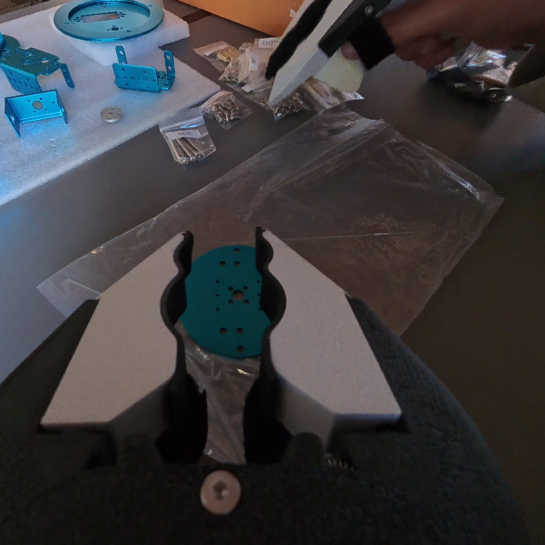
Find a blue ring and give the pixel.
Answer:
[109, 17]

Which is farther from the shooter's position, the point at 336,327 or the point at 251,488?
the point at 336,327

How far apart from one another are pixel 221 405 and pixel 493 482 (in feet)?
0.458

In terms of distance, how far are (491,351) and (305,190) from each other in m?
0.161

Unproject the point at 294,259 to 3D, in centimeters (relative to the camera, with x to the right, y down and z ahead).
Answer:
(0.6, -0.5, 11.5)

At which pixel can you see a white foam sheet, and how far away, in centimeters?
(27, 153), 24.8 centimeters

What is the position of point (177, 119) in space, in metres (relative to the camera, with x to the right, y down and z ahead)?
(-0.088, -0.140, 0.284)

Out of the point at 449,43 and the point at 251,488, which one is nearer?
the point at 251,488

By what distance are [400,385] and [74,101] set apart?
0.360 metres

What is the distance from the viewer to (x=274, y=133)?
0.301m

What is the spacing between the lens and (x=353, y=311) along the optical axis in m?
0.095

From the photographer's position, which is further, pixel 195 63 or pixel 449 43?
pixel 195 63

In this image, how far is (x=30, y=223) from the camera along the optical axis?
0.219 m

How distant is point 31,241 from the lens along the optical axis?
0.212 metres

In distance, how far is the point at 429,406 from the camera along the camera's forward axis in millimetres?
72

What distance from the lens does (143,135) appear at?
0.280m

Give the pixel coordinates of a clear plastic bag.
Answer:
(366, 212)

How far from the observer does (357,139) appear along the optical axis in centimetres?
30.7

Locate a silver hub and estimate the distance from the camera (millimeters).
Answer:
(111, 115), 279 millimeters

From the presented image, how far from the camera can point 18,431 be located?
0.183 ft

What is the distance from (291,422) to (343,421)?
13mm
